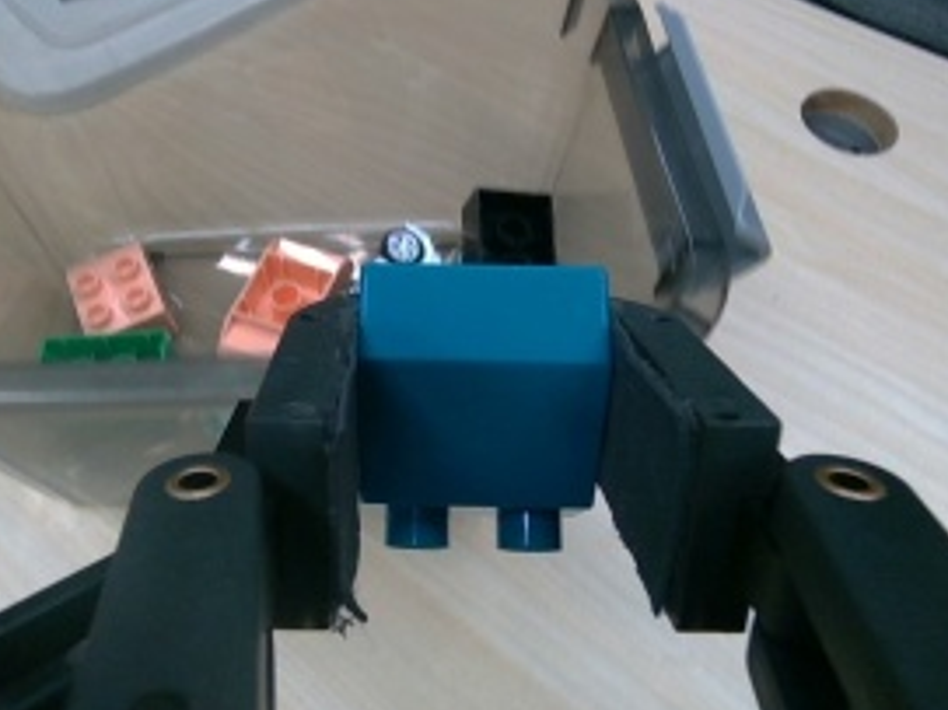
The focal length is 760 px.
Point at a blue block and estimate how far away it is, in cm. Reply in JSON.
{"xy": [480, 368], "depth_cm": 9.5}
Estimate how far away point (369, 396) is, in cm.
9.6
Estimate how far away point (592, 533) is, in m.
0.278
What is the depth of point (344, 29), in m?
0.273
